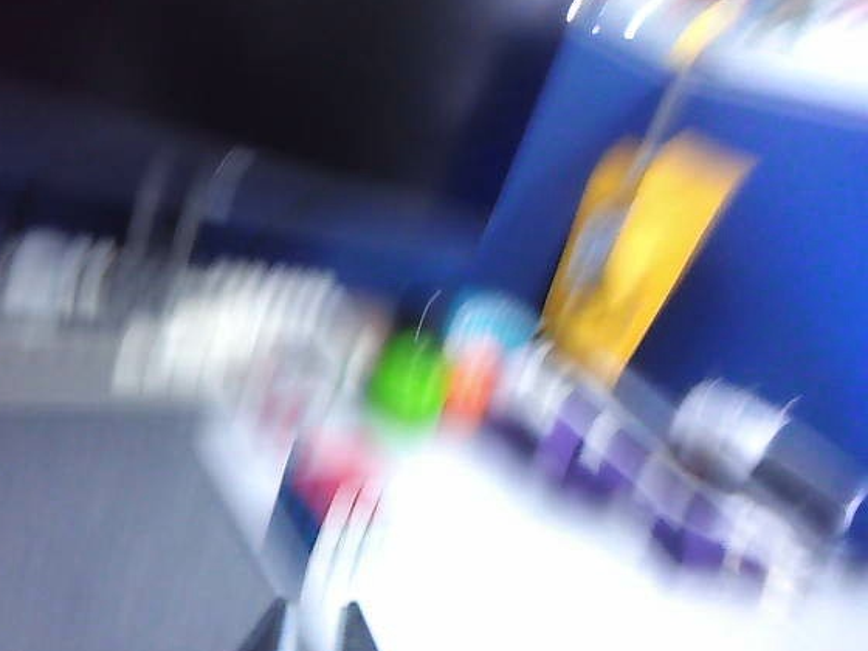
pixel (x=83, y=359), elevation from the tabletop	0.7 in
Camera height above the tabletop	11.0 in
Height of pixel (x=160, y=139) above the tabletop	7.5 in
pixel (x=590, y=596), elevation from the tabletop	0.0 in
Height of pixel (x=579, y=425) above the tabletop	2.8 in
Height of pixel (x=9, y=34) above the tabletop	9.0 in
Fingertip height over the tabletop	8.5 in
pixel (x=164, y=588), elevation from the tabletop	0.0 in
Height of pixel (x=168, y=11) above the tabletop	11.0 in
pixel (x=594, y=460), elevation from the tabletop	2.2 in
